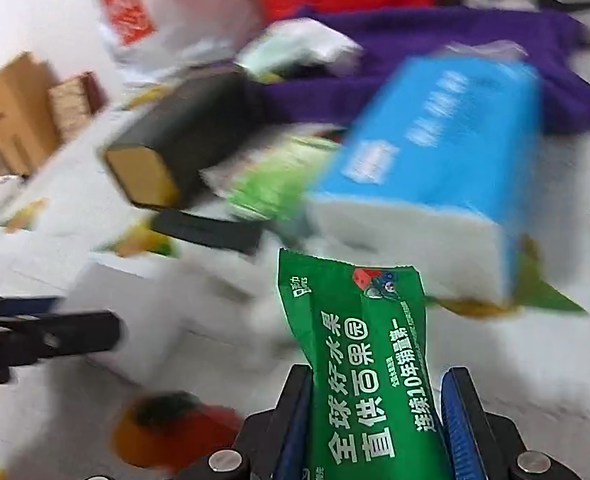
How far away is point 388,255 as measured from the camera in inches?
7.68

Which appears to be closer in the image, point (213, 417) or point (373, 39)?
point (213, 417)

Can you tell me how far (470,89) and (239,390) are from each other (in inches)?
7.77

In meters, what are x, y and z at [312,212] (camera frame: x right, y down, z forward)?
(0.008, -0.013, 0.201)

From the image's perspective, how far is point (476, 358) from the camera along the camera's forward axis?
0.17 m

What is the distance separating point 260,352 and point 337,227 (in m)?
0.07

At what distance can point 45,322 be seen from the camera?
0.530 feet

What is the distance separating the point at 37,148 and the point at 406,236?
1112 mm

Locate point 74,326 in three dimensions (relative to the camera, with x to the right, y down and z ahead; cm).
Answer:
(-9.9, 3.5, 17.2)

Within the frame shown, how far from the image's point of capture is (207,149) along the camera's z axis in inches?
13.10

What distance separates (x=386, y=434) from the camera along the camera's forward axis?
0.325 ft

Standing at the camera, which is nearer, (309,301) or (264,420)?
(264,420)

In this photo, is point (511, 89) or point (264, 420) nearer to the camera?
point (264, 420)

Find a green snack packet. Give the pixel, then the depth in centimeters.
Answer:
[364,407], 10.6 centimeters

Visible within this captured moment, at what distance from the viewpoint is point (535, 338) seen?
0.16 metres

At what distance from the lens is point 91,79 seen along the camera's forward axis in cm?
91.4

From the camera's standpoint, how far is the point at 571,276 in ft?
0.59

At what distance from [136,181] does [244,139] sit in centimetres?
9.8
